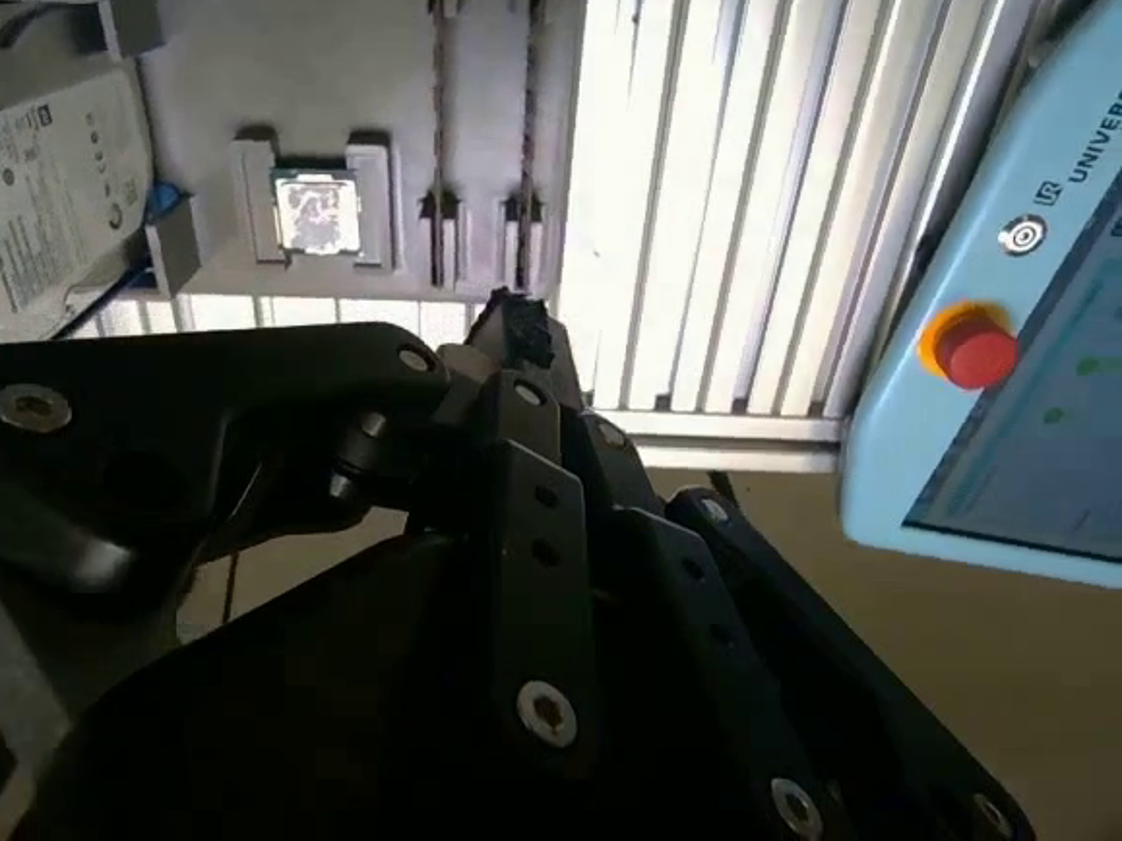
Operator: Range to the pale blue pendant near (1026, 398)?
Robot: That's 35.1 centimetres.
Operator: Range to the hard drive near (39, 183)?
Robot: That's 24.2 centimetres.
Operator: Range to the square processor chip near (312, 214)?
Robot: That's 32.1 centimetres.
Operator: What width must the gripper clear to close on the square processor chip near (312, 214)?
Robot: 3.5 centimetres
